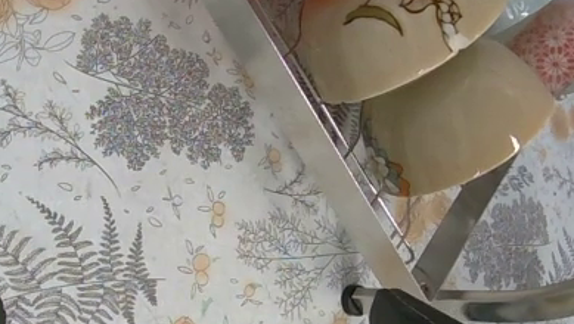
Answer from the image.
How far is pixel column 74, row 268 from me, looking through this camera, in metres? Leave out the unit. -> 0.330
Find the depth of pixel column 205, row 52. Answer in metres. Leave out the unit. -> 0.408
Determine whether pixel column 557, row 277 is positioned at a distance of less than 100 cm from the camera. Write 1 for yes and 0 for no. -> 1
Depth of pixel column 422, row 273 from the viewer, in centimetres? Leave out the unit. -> 43.9
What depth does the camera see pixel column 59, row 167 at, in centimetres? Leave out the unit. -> 33.1
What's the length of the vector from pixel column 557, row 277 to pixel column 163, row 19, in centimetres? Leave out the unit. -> 50.8
